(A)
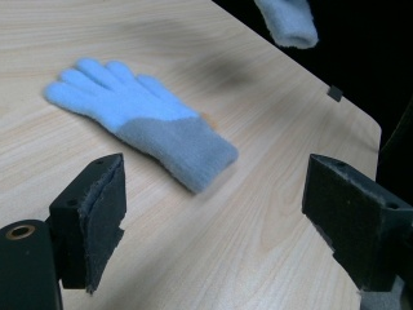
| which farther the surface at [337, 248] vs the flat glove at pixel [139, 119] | the flat glove at pixel [139, 119] |
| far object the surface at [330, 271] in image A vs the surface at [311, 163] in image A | the surface at [330, 271] in image A |
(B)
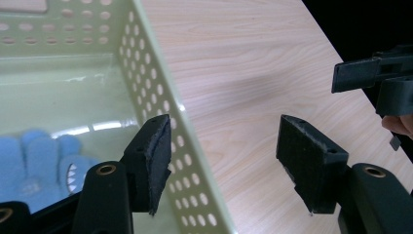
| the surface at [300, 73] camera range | 40.7cm |
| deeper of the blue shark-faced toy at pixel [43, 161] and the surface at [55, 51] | the surface at [55, 51] |
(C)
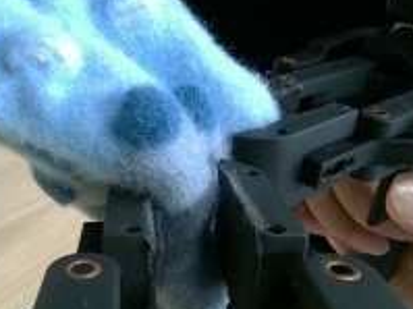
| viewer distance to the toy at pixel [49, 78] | 8.1cm |
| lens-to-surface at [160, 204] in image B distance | 20.0cm |
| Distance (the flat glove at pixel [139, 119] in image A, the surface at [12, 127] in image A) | 7.3cm |
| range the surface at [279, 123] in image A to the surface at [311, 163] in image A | 20.2cm |
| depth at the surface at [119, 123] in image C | 8.4cm |
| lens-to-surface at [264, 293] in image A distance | 15.5cm |
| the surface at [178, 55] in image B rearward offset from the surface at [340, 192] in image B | 21.6cm |
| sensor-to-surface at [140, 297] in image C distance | 7.3cm |
